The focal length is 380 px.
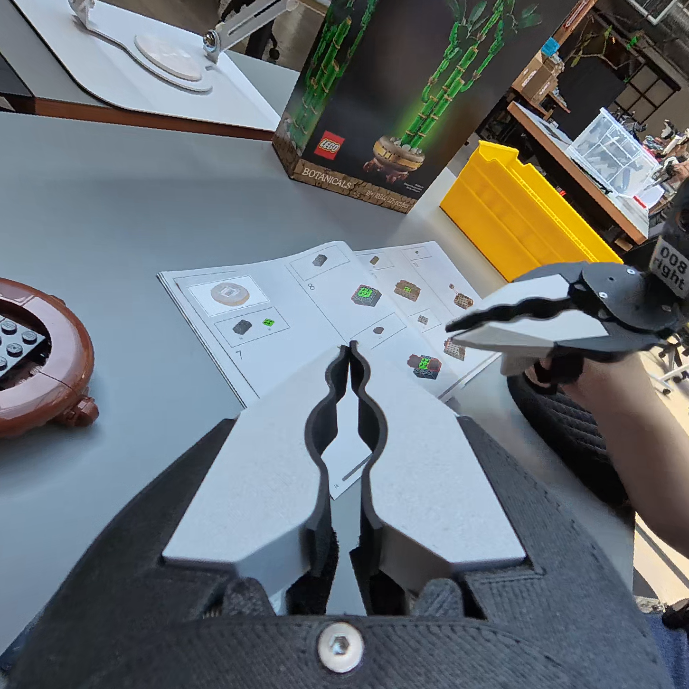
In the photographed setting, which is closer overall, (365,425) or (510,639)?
(510,639)

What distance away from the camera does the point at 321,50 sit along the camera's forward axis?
0.380 meters

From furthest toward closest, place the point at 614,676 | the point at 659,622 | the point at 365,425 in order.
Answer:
the point at 659,622
the point at 365,425
the point at 614,676

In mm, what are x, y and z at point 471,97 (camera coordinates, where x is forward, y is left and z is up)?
(429, -135, 257)

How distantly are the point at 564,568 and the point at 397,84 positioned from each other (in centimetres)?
42.9

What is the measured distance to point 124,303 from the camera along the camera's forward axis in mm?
232

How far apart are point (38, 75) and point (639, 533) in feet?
3.370

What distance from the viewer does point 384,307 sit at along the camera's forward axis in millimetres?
354

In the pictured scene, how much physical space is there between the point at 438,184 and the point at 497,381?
433mm

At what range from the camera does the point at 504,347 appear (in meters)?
0.256

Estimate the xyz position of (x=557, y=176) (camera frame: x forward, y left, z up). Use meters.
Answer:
(1.590, -0.857, 0.660)

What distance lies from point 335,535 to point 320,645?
17.3 cm

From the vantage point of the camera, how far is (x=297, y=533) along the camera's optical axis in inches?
2.61

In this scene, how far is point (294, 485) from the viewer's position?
76 mm

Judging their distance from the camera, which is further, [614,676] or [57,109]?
[57,109]

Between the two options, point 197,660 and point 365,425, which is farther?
point 365,425

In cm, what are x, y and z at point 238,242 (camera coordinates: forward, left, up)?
(31.9, 8.5, 7.9)

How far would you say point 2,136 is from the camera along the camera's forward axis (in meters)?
0.259

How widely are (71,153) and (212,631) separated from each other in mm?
335

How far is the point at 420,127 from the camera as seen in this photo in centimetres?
43.4

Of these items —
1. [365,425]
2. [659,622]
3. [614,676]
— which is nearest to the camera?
[614,676]

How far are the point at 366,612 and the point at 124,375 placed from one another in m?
0.181

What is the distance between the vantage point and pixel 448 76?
1.304 ft
